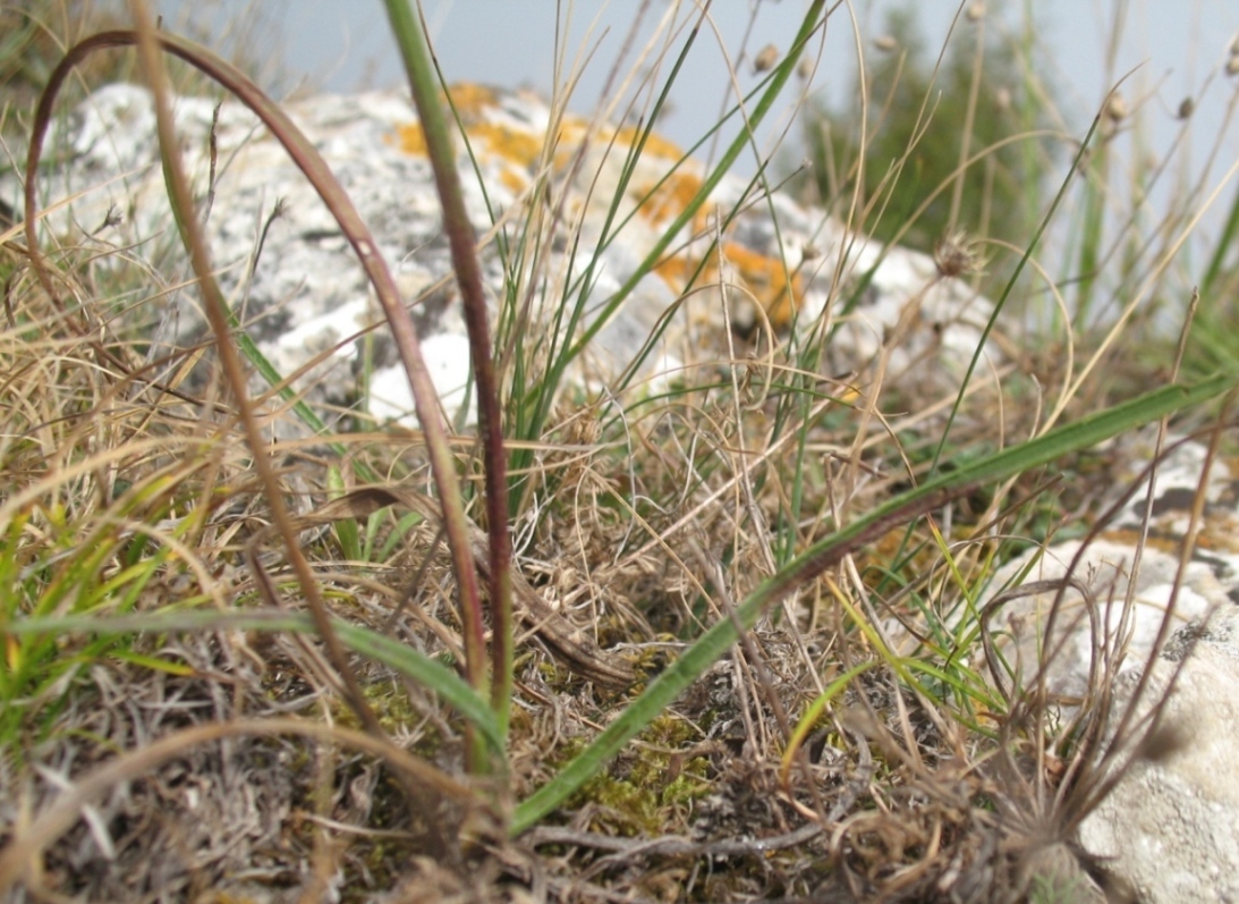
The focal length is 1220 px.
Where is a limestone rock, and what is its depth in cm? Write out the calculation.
Pixel: (498, 196)
Edges: (8, 182), (989, 307)
Apparent size = sqrt((989 - 8)^2 + (307 - 182)^2) = 989 px
Physical size ≈ 45.0 cm
Depth = focal length * physical size / apparent size = 1220 * 45.0 / 989 = 55.5 cm
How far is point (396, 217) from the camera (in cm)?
55.9
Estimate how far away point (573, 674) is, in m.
0.330
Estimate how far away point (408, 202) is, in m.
0.566
